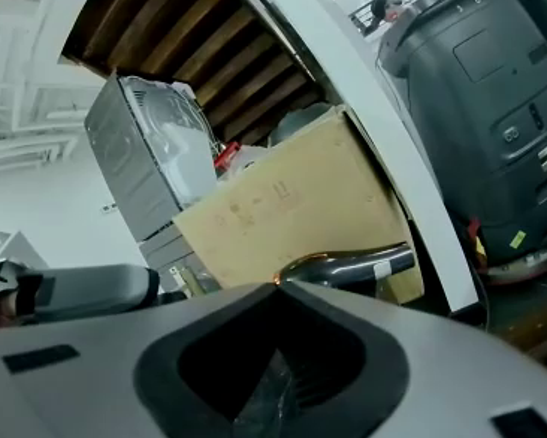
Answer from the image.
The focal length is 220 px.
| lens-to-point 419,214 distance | 57.0 cm. |
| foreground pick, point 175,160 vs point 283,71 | Point 175,160. |
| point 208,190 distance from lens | 111.9 cm. |
